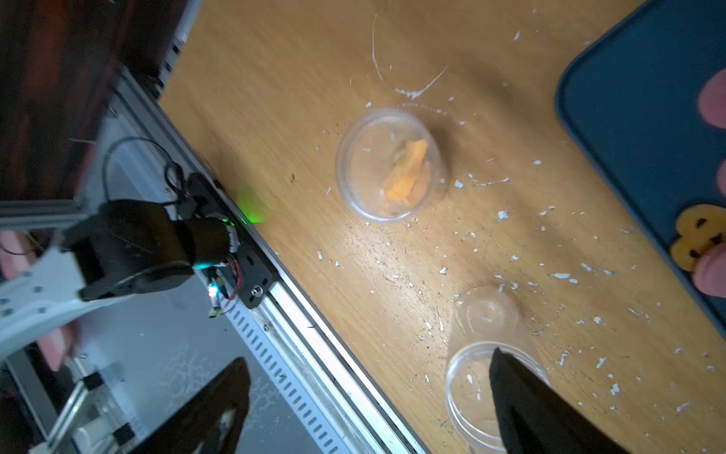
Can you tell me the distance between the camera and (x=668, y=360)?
0.700ft

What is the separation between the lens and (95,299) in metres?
0.23

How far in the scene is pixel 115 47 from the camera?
1.259 ft

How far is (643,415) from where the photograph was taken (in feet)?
0.73

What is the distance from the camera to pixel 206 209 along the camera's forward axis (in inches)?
14.44

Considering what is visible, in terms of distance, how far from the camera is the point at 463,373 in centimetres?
16.2

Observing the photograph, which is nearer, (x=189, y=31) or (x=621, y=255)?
(x=621, y=255)

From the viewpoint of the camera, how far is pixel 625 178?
0.683 ft

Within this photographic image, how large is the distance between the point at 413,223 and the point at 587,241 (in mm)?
154

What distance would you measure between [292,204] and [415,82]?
19.7 centimetres

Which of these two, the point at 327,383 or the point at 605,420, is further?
the point at 327,383

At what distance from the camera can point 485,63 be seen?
238mm

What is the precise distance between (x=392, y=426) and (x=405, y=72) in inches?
14.93

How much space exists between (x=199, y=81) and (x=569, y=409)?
48.1 centimetres

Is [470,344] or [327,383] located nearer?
[470,344]

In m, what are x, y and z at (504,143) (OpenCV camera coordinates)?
(0.129, -0.071, 0.239)

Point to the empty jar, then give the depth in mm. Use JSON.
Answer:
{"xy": [471, 377], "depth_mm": 161}

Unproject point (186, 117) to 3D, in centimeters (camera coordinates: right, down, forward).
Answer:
(-27.1, -15.0, 38.0)
